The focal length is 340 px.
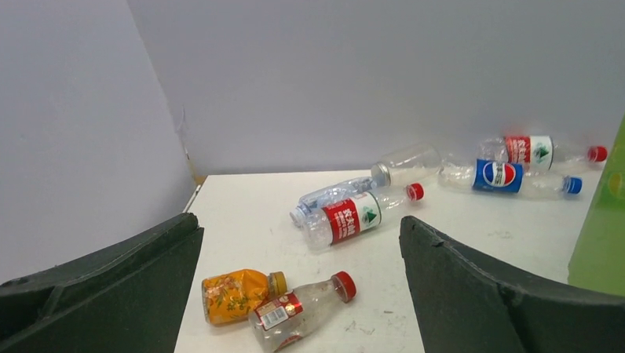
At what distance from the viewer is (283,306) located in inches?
17.04

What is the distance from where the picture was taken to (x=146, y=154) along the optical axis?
640 millimetres

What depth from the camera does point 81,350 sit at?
7.2cm

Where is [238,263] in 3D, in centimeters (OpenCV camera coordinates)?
(-12.6, 14.8, 57.2)

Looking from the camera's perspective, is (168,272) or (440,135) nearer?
(168,272)

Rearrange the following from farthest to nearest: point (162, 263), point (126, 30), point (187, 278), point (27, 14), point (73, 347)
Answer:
1. point (126, 30)
2. point (27, 14)
3. point (187, 278)
4. point (162, 263)
5. point (73, 347)

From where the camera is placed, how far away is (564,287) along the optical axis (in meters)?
0.072

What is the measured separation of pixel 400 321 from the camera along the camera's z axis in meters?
0.454

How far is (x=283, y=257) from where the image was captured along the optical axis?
1.875ft

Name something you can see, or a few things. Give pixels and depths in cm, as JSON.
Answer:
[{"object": "bottles", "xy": [344, 217], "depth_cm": 55.3}]

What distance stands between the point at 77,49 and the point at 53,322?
554mm

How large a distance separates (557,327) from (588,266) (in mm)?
472

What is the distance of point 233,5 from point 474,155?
0.551m

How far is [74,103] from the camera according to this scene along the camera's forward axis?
0.475m

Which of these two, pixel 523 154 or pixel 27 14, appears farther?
pixel 523 154

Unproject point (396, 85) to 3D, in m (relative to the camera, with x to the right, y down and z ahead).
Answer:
(0.159, -0.173, 0.651)

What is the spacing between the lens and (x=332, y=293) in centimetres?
47.0

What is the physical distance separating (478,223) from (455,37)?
0.325 m
